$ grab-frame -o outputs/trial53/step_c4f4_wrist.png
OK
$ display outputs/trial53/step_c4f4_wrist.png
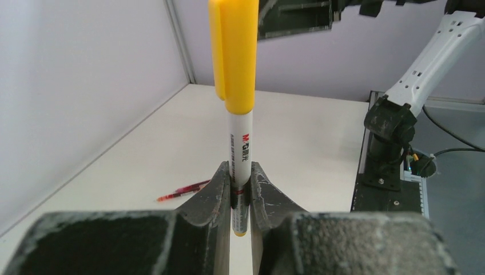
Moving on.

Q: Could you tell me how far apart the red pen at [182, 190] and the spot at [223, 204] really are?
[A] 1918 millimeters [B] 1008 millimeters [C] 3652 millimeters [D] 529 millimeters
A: [D]
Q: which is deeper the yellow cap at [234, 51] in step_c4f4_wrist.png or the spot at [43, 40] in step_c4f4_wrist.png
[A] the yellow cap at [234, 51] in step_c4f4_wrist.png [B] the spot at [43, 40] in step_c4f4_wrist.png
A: [B]
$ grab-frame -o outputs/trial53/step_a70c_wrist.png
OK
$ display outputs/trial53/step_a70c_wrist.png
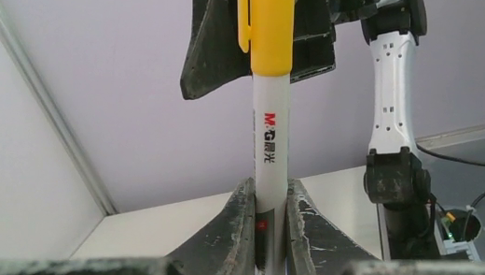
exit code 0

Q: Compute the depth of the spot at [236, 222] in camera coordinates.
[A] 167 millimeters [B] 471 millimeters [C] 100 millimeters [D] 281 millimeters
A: [C]
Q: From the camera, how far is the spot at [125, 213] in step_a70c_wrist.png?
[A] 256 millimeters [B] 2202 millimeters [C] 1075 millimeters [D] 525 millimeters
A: [C]
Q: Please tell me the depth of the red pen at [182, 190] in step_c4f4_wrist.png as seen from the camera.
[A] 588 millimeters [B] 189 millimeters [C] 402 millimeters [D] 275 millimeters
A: [A]
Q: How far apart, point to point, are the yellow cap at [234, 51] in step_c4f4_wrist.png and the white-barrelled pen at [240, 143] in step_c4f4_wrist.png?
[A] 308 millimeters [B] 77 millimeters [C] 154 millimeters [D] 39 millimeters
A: [D]
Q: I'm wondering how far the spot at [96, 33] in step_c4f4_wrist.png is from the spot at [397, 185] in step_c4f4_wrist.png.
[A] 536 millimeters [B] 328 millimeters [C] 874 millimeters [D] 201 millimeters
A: [C]
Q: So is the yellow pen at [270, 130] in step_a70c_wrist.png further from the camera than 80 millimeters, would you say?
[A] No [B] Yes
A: [B]
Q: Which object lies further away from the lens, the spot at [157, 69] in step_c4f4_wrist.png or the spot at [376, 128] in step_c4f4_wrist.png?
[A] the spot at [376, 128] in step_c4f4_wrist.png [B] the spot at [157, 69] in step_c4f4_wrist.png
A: [B]
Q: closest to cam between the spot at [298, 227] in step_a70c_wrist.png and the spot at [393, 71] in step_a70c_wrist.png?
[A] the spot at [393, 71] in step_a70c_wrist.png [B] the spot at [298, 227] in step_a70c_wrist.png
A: [B]
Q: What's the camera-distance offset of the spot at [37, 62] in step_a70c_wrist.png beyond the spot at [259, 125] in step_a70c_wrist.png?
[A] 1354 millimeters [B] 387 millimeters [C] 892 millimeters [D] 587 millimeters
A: [C]
